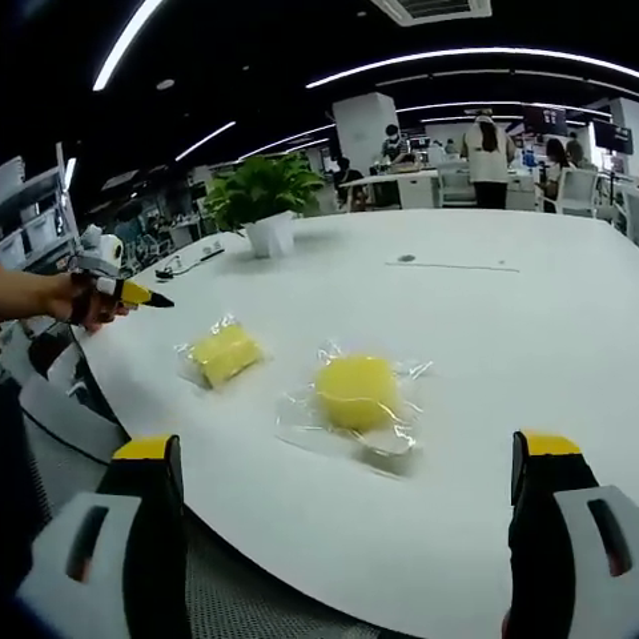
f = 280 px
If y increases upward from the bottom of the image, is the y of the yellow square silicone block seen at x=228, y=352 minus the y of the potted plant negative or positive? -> Negative
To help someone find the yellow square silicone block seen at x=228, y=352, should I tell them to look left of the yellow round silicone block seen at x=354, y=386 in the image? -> Yes
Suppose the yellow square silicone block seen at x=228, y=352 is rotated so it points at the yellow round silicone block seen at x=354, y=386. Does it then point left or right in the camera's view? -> Right
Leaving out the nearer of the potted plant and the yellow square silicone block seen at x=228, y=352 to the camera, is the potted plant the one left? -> Yes
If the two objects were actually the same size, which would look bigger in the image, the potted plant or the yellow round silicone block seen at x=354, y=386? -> The yellow round silicone block
